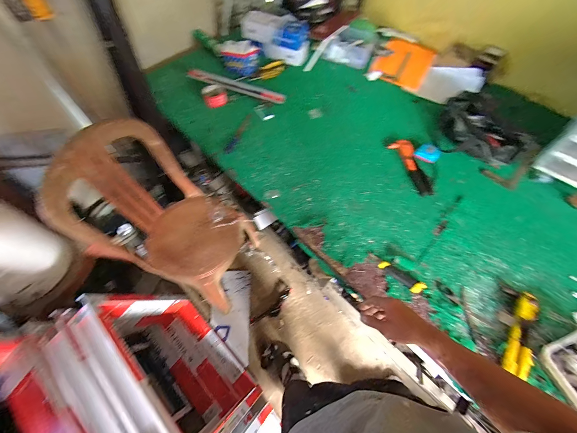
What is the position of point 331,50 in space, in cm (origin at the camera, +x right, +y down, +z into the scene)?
(19.5, -74.9, 114.4)

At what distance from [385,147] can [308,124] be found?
32.4 cm

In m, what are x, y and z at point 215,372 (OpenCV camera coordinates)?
(-0.330, 0.708, 1.149)

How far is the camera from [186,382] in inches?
44.06

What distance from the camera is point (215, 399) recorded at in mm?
1087

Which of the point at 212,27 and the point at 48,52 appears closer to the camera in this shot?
the point at 48,52

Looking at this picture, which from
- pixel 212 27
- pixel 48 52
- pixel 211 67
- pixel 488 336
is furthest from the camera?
pixel 212 27

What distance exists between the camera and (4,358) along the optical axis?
64.1 centimetres

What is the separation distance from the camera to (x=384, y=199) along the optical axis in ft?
2.89

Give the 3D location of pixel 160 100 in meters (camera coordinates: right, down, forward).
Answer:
(-0.542, -0.493, 1.074)

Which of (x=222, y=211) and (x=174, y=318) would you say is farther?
(x=174, y=318)

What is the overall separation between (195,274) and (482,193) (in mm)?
1100

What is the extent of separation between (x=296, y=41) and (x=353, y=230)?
0.90m

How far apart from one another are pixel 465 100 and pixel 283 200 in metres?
0.84

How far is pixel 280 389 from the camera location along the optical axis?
113.3 centimetres

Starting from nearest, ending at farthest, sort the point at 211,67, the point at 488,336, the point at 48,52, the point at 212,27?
the point at 488,336 → the point at 48,52 → the point at 211,67 → the point at 212,27

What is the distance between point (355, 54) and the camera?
1160 millimetres

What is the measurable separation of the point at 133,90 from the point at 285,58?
0.67 metres

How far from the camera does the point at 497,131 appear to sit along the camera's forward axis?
2.982 ft

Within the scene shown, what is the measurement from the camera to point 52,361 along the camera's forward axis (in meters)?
0.71

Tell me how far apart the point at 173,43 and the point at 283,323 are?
1451 mm

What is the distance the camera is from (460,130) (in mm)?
941
